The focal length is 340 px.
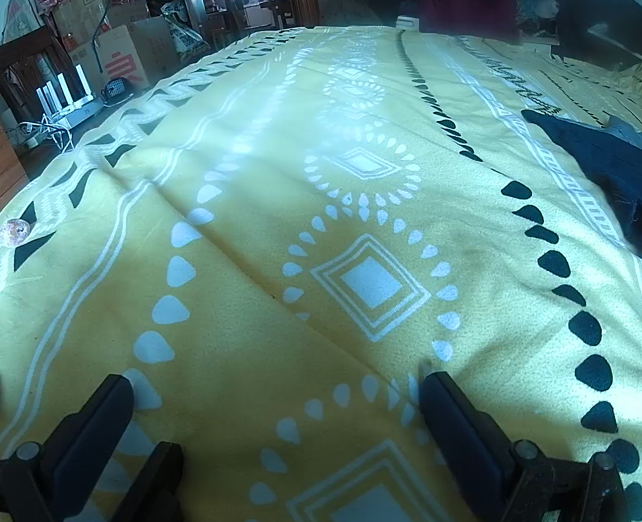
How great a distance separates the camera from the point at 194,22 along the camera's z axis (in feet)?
5.462

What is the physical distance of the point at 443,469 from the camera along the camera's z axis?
91 millimetres

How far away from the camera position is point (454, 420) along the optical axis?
0.088 meters

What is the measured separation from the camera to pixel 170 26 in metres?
1.383

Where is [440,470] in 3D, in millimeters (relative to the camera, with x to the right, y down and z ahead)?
(42, 68, 90)

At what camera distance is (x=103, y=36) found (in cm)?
98.9

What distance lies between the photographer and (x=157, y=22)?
124.4 cm

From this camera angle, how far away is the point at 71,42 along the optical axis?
934 mm

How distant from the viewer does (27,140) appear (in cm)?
81.1

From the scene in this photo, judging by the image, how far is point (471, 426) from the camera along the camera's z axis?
0.082 metres
